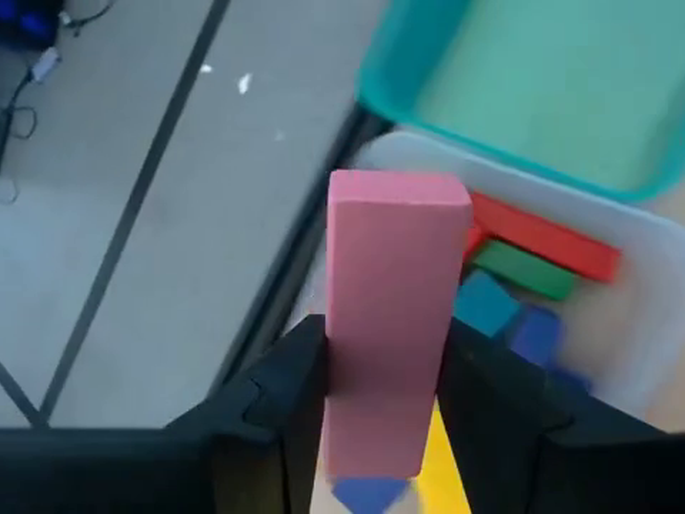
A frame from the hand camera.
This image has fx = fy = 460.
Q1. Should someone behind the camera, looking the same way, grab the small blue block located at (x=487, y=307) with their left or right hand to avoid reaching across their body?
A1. right

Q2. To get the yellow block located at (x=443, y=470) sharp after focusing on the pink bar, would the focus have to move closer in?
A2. no

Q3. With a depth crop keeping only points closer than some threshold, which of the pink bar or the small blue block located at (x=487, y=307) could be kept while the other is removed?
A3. the pink bar

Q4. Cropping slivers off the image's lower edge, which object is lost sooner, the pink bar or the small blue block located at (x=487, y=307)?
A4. the small blue block

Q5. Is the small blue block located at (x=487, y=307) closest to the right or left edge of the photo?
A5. right

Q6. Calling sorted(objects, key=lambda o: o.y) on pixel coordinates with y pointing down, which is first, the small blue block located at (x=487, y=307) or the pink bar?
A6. the pink bar

